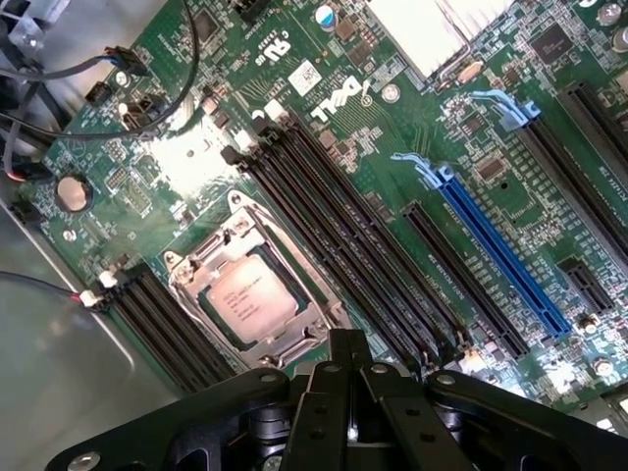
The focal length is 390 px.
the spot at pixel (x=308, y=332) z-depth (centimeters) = 20.9
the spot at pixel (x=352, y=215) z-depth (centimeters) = 19.1
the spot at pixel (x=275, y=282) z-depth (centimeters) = 20.4
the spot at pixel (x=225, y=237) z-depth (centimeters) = 20.8
